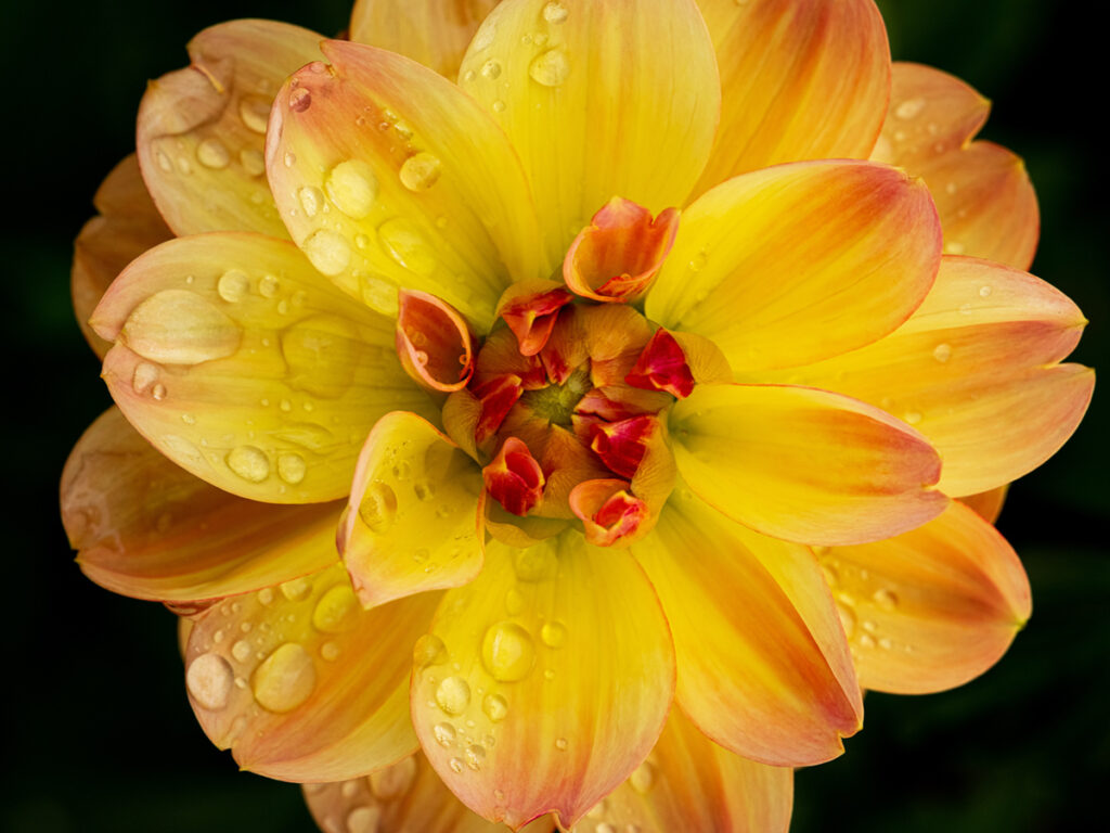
<question>At what distance from the camera does the small water bead at pixel (284, 679) appear? No need to be exact.</question>
<answer>Close to 12 cm.</answer>
<question>Taking depth into account, what's the distance between the large water droplet at pixel (180, 329) and the small water bead at pixel (284, 679)? No need to be exact.</question>
<answer>It's about 3 cm.</answer>
<question>What's the distance to the large water droplet at pixel (180, 329) from the camera position? No need to be exact.</question>
<answer>Around 12 cm.</answer>
<question>Say the depth of the orange-tipped petal at pixel (248, 366). No need to be exact.</question>
<answer>About 12 cm from the camera.</answer>
